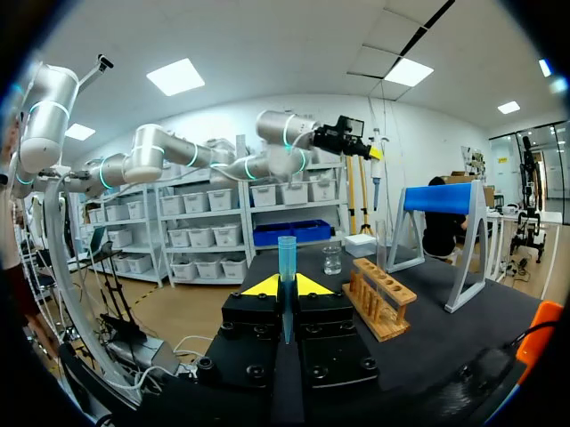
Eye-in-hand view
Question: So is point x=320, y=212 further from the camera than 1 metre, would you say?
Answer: yes

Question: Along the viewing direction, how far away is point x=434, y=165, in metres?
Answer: 2.622 metres

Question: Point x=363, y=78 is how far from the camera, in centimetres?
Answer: 203.9 centimetres

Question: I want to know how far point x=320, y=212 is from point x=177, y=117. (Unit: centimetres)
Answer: 277.1 centimetres

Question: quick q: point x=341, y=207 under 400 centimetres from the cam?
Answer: yes

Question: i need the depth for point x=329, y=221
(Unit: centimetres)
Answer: 261.9 centimetres

